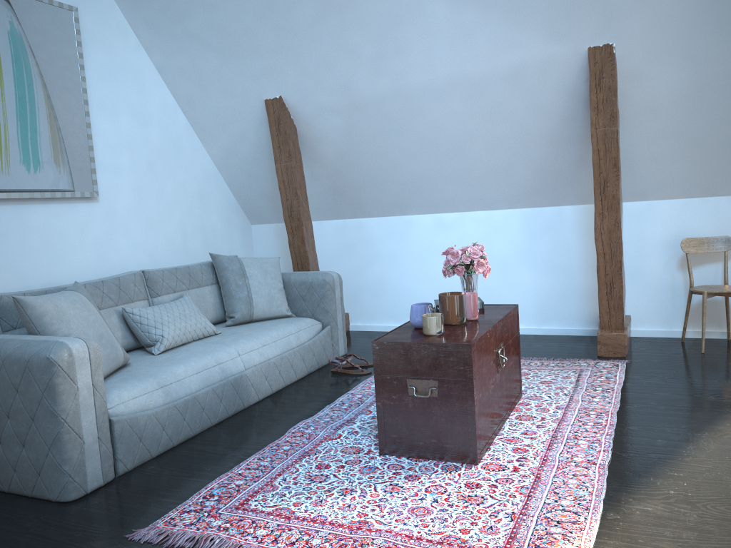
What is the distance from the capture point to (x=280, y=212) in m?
5.48

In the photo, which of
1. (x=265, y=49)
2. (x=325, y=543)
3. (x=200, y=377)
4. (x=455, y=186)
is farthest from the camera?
(x=455, y=186)

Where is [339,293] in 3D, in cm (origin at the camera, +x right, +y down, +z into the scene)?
(-18, 14, 443)

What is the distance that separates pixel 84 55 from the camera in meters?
4.07

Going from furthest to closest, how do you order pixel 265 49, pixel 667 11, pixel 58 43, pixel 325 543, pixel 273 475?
pixel 265 49 > pixel 58 43 > pixel 667 11 > pixel 273 475 > pixel 325 543

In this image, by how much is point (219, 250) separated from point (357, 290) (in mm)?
1201

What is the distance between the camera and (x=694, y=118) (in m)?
3.80

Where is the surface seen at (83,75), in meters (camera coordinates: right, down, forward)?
(-1.79, -1.26, 4.01)

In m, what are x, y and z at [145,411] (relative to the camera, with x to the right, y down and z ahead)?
(-0.96, 0.60, 2.77)

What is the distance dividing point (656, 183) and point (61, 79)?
3.85 meters

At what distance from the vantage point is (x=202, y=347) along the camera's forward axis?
347cm

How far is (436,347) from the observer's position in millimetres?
2503

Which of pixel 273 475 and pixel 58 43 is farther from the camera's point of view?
pixel 58 43

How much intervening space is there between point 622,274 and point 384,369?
81.9 inches

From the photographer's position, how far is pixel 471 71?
3.97 m

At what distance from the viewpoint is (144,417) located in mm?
2749

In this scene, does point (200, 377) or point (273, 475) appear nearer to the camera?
point (273, 475)

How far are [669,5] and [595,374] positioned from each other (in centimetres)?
203

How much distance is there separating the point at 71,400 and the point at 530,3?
3.08 m

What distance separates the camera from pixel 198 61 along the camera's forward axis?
14.7 ft

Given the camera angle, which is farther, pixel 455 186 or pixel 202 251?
pixel 202 251

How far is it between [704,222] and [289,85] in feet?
9.73

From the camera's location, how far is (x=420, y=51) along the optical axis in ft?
13.0
